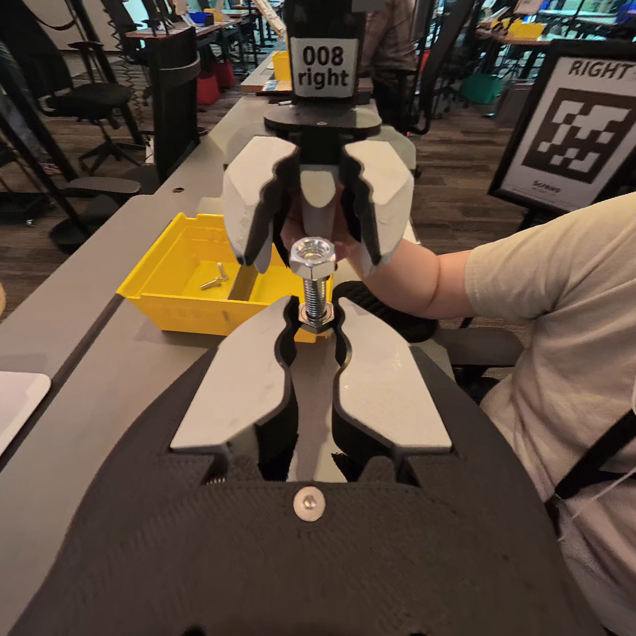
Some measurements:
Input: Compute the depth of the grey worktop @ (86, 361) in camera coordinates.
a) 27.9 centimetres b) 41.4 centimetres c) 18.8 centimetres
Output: b
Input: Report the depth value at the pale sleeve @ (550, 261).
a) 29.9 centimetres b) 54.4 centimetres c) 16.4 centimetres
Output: a
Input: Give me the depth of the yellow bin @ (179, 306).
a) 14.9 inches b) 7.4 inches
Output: a
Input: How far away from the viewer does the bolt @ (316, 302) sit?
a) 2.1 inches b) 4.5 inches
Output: b
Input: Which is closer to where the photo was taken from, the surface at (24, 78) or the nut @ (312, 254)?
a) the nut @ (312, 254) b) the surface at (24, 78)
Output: a
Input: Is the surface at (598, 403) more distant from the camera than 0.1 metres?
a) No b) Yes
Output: b
